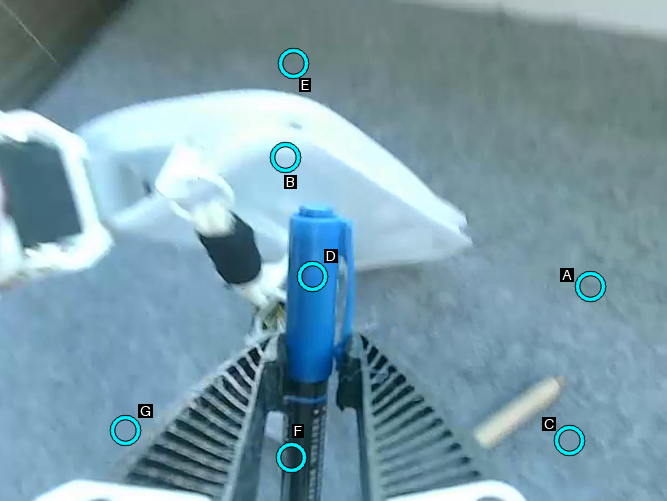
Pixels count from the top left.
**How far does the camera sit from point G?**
Somewhere near 361 mm.

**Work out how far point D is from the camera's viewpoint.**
Close to 123 mm.

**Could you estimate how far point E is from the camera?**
Estimated at 493 mm.

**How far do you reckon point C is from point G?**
Straight line: 299 mm.

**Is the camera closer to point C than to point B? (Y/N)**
N.

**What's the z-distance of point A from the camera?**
Around 318 mm.

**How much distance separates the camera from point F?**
Around 133 mm.

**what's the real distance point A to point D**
About 261 mm apart.

